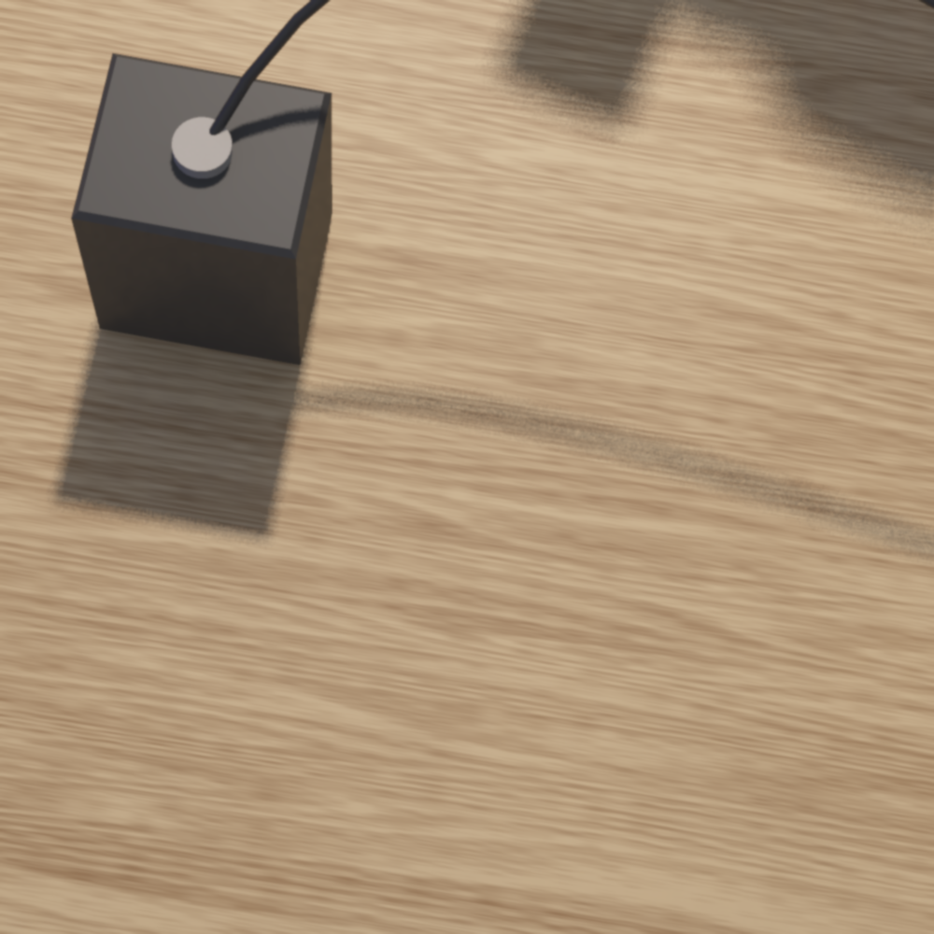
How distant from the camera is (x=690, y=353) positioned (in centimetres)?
77.0

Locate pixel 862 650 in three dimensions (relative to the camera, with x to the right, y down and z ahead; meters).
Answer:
(0.125, 0.058, 0.741)

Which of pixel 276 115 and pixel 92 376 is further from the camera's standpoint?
pixel 92 376

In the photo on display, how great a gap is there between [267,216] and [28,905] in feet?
0.715

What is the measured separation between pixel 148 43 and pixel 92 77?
0.074 ft

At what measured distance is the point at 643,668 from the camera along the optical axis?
73.6 centimetres

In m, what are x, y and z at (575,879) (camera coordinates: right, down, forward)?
(0.033, 0.125, 0.714)

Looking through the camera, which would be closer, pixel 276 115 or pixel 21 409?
pixel 276 115

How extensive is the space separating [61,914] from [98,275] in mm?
193

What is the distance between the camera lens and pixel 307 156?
686 mm

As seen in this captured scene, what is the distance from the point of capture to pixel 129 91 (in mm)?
690

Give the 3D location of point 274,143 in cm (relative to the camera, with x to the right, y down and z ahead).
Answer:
(-5.6, -9.5, 68.7)

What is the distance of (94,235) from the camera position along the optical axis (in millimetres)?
687

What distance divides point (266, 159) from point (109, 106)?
0.161 feet

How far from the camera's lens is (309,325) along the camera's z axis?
76.6 centimetres

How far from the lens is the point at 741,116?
79.8 centimetres

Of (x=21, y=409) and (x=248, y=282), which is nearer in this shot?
(x=248, y=282)

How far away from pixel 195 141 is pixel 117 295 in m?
0.071

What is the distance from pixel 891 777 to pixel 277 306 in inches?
9.42

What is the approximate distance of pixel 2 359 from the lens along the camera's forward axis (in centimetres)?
75.7

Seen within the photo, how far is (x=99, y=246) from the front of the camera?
69.4cm
